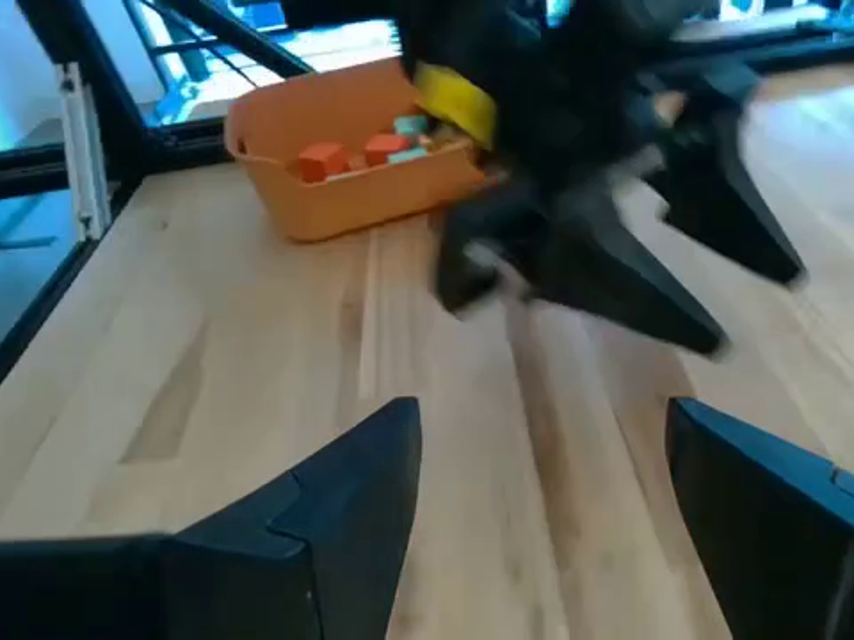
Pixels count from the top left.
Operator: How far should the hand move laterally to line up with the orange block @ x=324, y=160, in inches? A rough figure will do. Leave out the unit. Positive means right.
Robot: -6
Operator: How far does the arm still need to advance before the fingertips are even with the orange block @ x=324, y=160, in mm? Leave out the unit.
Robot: 386
